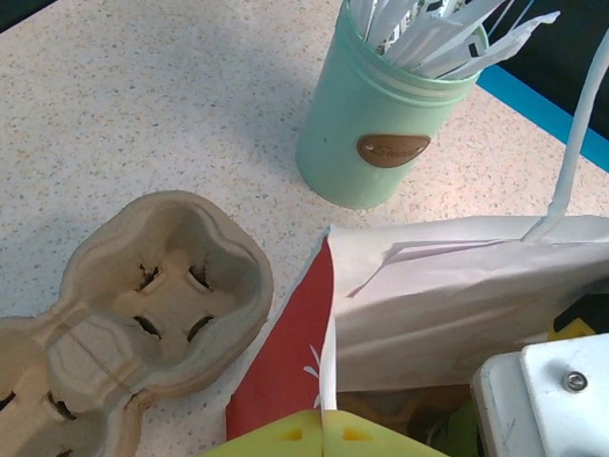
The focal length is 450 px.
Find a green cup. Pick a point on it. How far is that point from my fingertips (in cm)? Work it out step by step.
Where the fingertips would meet: pixel (322, 435), depth ≈ 9.3 cm
Green cup: pixel (377, 114), depth ≈ 31.2 cm
Ahead = object depth - fingertip depth = 31.2 - 9.3 = 21.9 cm
Right of the fingertips ≈ 4.1 cm
Down from the fingertips ≈ -14.2 cm
Straight-line distance = √(ahead² + right² + down²) = √(21.9² + 4.1² + (-14.2)²) = 26.4 cm
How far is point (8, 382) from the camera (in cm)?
24.6
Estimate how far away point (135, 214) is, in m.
0.264
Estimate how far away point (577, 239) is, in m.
0.153
